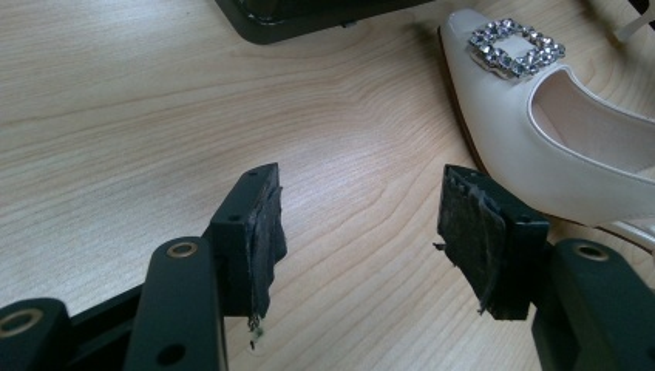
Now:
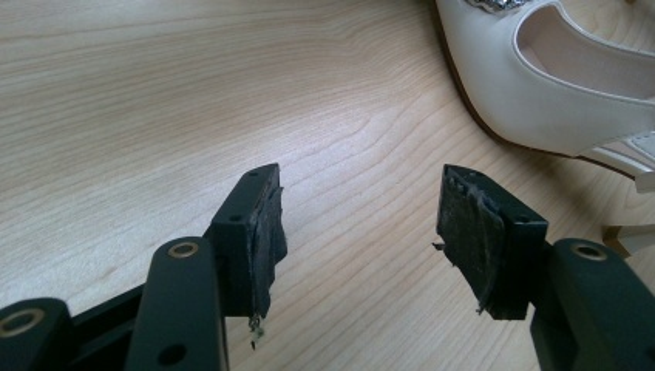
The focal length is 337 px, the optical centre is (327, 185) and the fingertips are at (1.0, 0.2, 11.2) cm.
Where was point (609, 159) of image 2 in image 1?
[629, 234]
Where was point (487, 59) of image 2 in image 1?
[501, 126]
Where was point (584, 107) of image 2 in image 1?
[603, 183]
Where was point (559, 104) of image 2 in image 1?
[577, 177]
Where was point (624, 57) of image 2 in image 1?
[634, 123]
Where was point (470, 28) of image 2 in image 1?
[483, 92]
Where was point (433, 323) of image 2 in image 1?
out of view
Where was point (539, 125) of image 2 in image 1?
[554, 192]
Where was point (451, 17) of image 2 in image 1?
[464, 79]
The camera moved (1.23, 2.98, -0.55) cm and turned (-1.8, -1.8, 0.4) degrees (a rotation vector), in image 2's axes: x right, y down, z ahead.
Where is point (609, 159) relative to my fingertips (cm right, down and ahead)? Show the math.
Same point in image 1: (629, 234)
Lens distortion: small
With the camera's turn undone = (629, 234) rotated by (1.8, 1.8, -0.4) degrees = (648, 222)
Parallax in y = 222 - 159 = 63 px
Pixels from centre = 222 - 185 = 37 px
Depth = (focal length × move down - pixels from centre × move ahead) / parallax = (337 × 2.98 - 37 × (-0.55)) / 63 = (1004.26 - (-20.35)) / 63 = 1024.61 / 63 = 16.3 cm
Right of the camera ≈ 13.8 cm
Down from the camera ≈ -1.3 cm
From the fingertips = (right, down, depth) - fingertips = (13.8, -1.3, 16.3) - (1.0, 0.2, 11.2) = (12.8, -1.5, 5.1) cm
Would the fingertips close on that exact spot? no
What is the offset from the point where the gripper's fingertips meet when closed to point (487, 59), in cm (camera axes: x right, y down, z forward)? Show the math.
Same point in image 1: (501, 126)
Lens distortion: small
With the camera's turn undone = (501, 126) rotated by (1.8, 1.8, -0.4) degrees = (515, 113)
Parallax in y = 113 - 59 = 54 px
Pixels from centre = 113 - 185 = -72 px
Depth = (focal length × move down - pixels from centre × move ahead) / parallax = (337 × 2.98 - (-72) × (-0.55)) / 54 = (1004.26 - 39.6) / 54 = 964.66 / 54 = 17.9 cm
Right of the camera = (x - centre x) × depth / focal length = (487 - 327) × 17.9 / 337 = 8.5 cm
Down from the camera = (y - centre y) × depth / focal length = (59 - 185) × 17.9 / 337 = -6.7 cm
From the fingertips = (right, down, depth) - fingertips = (8.5, -6.7, 17.9) - (1.0, 0.2, 11.2) = (7.5, -6.9, 6.7) cm
Would the fingertips close on that exact spot? no
